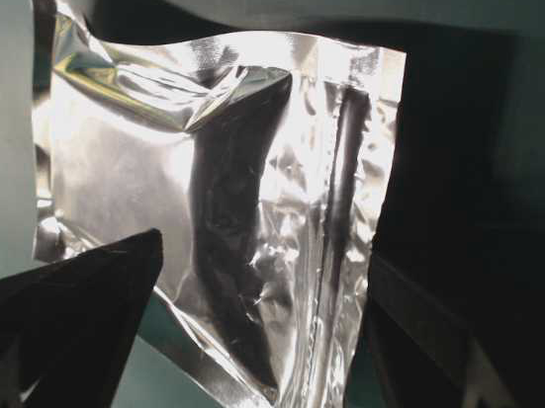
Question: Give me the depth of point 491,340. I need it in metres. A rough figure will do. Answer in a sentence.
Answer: Along the camera's viewing axis, point 491,340 is 0.09 m out.

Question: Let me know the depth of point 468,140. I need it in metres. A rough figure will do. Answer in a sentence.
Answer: Along the camera's viewing axis, point 468,140 is 0.14 m out.

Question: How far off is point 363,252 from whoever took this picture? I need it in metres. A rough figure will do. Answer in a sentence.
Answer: Point 363,252 sits 0.15 m from the camera.

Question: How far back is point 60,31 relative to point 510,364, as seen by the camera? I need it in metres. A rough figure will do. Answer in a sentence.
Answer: Relative to the camera, point 60,31 is deeper than point 510,364 by 0.15 m.

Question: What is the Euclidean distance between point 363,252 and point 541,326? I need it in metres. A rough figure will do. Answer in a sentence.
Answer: The actual distance between point 363,252 and point 541,326 is close to 0.07 m.

